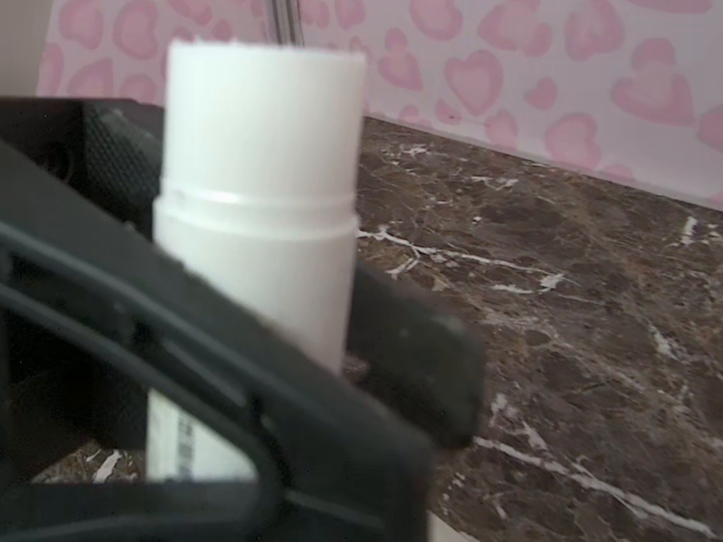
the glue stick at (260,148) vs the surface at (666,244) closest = glue stick at (260,148)
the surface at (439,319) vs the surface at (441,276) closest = surface at (439,319)
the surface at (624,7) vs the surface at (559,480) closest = surface at (559,480)
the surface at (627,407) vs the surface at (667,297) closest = surface at (627,407)
